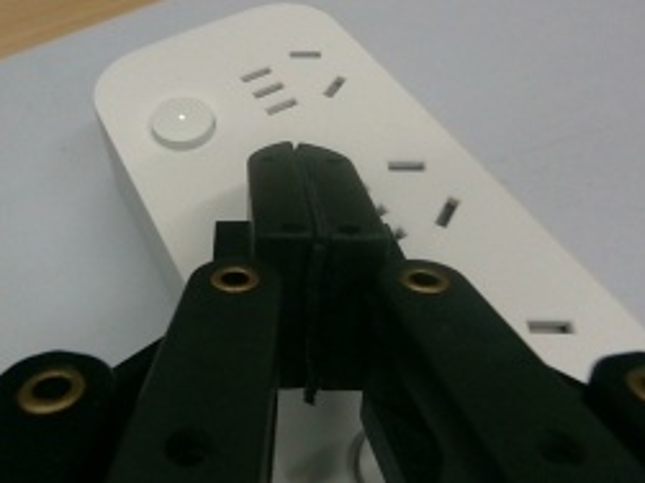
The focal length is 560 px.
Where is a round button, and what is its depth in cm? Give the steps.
Location: (183, 122)
Edges: (150, 123), (214, 123)
Span in pixels = 214 - 150 = 64 px
Real span ≈ 1.5 cm
Depth = focal length · real span / span in pixels = 560 · 1.5 / 64 = 13.1 cm
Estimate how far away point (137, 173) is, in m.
0.126
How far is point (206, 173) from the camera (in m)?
0.125
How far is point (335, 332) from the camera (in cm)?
8.3
